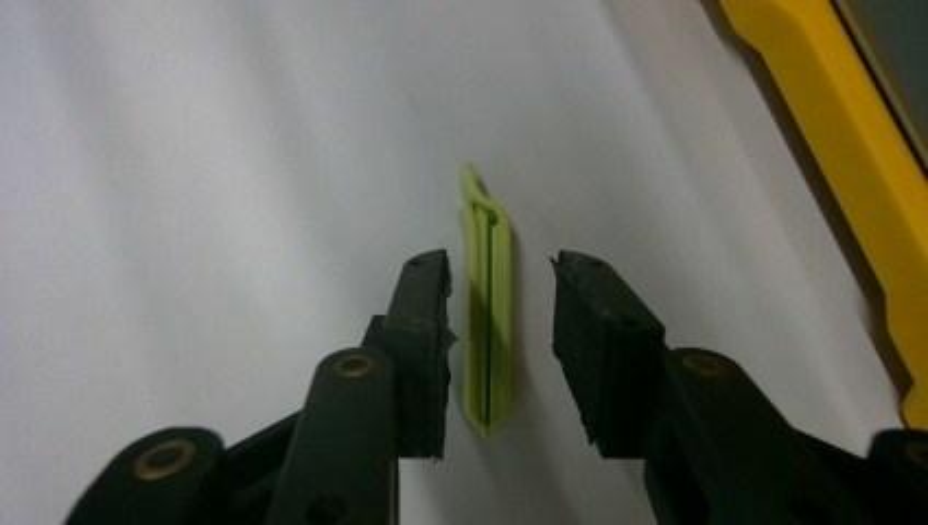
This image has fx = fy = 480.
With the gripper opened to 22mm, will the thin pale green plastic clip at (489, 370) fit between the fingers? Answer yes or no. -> Yes.
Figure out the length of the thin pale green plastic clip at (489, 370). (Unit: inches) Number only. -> 2.4
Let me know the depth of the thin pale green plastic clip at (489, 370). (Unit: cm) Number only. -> 12.1
